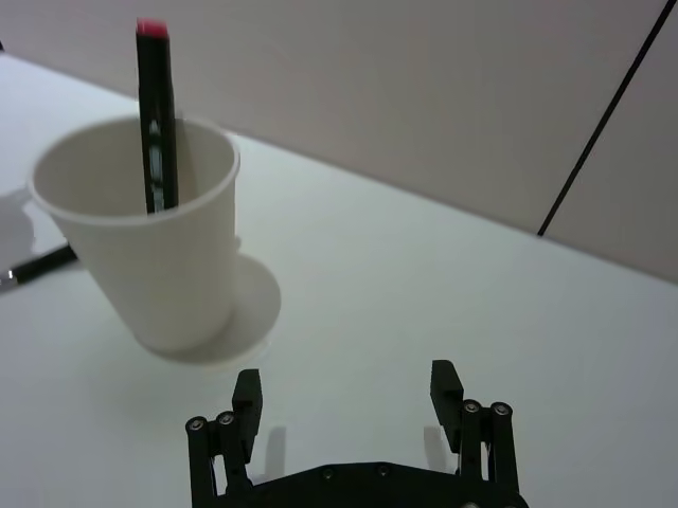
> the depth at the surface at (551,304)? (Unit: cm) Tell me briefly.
From the viewpoint of this photo, the surface at (551,304) is 30.5 centimetres away.
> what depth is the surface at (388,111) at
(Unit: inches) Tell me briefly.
The distance from the camera to the surface at (388,111) is 13.4 inches.
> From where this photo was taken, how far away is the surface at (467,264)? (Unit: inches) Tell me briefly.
From where the picture was taken, the surface at (467,264) is about 12.9 inches away.
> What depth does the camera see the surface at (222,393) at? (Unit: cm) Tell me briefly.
Seen from the camera, the surface at (222,393) lies at a depth of 24.6 centimetres.
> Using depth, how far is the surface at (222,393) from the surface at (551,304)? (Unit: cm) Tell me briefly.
distance from the surface at (222,393) to the surface at (551,304) is roughly 23.7 centimetres
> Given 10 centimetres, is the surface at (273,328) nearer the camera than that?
No.
